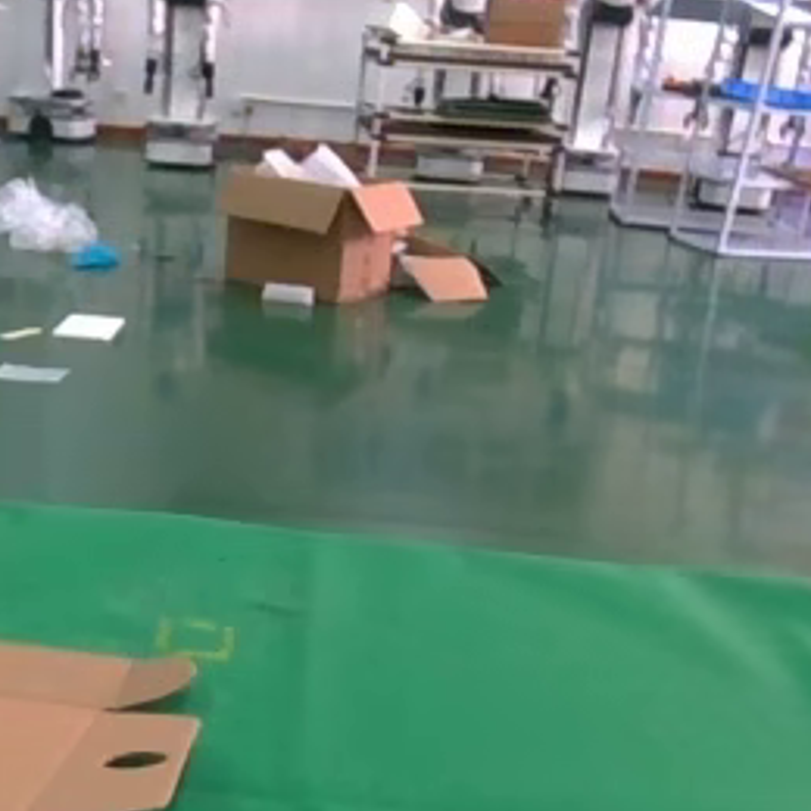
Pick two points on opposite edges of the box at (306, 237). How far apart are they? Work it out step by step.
Actual size ~ 56.3 cm
Edge pixels: (229, 231), (391, 245)
Size in the image = sqrt((391 - 229)**2 + (245 - 231)**2) = 163 px
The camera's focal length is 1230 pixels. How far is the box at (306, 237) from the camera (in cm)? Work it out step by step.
Distance = focal length * actual size / size in the image = 1230 * 56.3 / 163 = 424.8 cm
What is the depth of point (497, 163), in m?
6.03
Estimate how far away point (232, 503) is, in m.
2.78
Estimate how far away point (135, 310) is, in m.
4.04
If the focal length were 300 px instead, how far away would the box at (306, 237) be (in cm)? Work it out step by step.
Distance = focal length * actual size / size in the image = 300 * 56.3 / 163 = 103.6 cm
